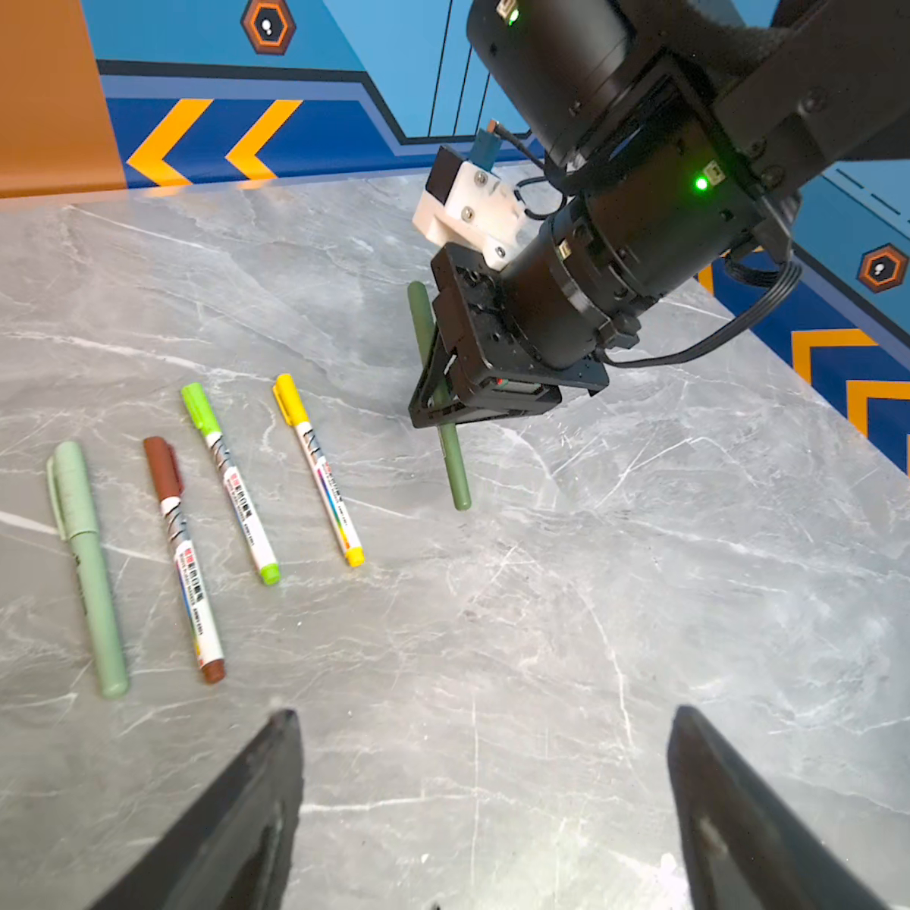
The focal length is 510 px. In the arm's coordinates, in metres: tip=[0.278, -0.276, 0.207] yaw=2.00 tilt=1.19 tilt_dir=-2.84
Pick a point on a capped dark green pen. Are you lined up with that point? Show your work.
Capped dark green pen: pixel (457, 472)
Going straight down, the gripper lands at: (367, 834)
Gap right in the picture ≈ 0.025 m
Gap up in the picture ≈ 0.170 m
Picture right, in the arm's axes = (cos(yaw), sin(yaw)) = (cos(2.00), sin(2.00)) = (-0.416, 0.909)
Picture up, in the arm's axes = (-sin(yaw), cos(yaw)) = (-0.909, -0.416)
Move = gap right × picture right + gap up × picture up = 0.025 × (-0.416, 0.909) + 0.170 × (-0.909, -0.416) = (-0.165, -0.048) m
Goal = tip + move = (0.278, -0.276) + (-0.165, -0.048) = (0.113, -0.324) m
Length of the move = √((-0.165)² + (-0.048)²) = 0.172 m
Lined up (within 0.02 m)? 0.172 ≥ 0.02, so no
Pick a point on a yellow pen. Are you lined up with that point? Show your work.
Yellow pen: pixel (321, 472)
Going straight down, the gripper lands at: (367, 834)
Gap right in the picture ≈ -0.056 m
Gap up in the picture ≈ 0.172 m
Picture right, in the arm's axes = (cos(yaw), sin(yaw)) = (cos(2.00), sin(2.00)) = (-0.416, 0.909)
Picture up, in the arm's axes = (-sin(yaw), cos(yaw)) = (-0.909, -0.416)
Move = gap right × picture right + gap up × picture up = -0.056 × (-0.416, 0.909) + 0.172 × (-0.909, -0.416) = (-0.133, -0.122) m
Goal = tip + move = (0.278, -0.276) + (-0.133, -0.122) = (0.145, -0.398) m
Length of the move = √((-0.133)² + (-0.122)²) = 0.180 m
Lined up (within 0.02 m)? 0.180 ≥ 0.02, so no
